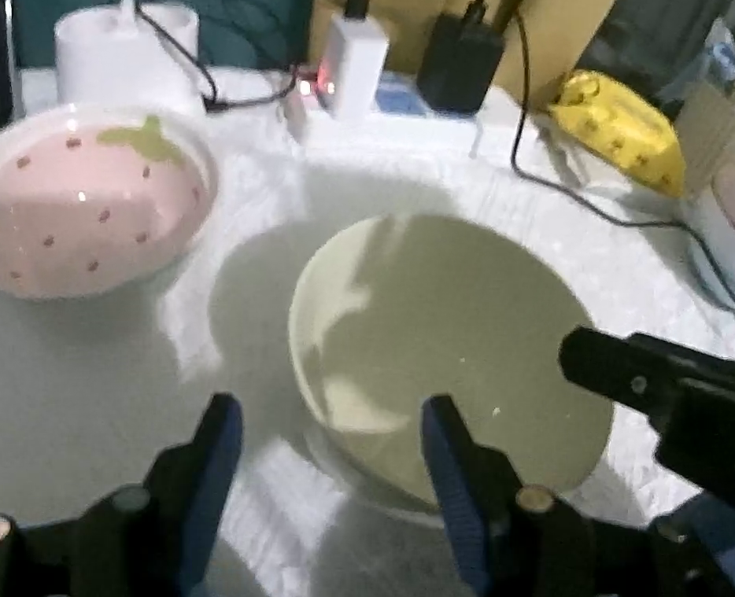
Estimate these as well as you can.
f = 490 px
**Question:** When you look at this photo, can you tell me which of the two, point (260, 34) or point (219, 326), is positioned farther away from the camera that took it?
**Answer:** Point (260, 34), I'd say.

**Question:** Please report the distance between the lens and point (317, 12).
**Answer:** Roughly 31.3 cm from the viewpoint.

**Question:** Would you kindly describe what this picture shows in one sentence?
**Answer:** Dark gripper fingers reach over a white-covered table with a pale green bowl, a pink bowl with a strawberry design, and a power strip with chargers plugged in at the back.

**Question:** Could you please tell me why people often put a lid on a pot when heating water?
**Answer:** A lid keeps heat in, so the water boils sooner.

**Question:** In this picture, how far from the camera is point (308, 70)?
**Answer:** The camera is 31.2 cm from point (308, 70).

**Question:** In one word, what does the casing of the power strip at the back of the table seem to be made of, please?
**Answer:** Plastic

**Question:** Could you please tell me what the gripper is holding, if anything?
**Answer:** Nothing, as far as can be seen

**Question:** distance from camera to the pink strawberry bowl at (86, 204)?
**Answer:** Roughly 20.5 cm.

